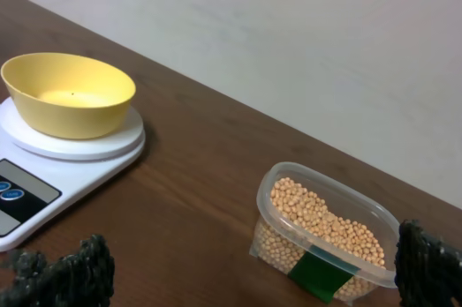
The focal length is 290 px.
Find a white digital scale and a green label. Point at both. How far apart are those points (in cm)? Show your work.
White digital scale: at (34, 171), depth ≈ 26.1 cm
Green label: at (314, 273), depth ≈ 26.7 cm
Offset in the image plane ≈ 27.7 cm
Depth offset = 26.7 − 26.1 = 0.6 cm
Total distance = √(offset in the image plane² + depth offset²) = √(27.7² + 0.6²) = 27.7 cm
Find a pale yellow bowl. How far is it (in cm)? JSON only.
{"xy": [71, 92], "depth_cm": 33.8}
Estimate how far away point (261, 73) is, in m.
0.580
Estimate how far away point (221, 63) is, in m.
0.596
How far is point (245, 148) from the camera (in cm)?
47.2
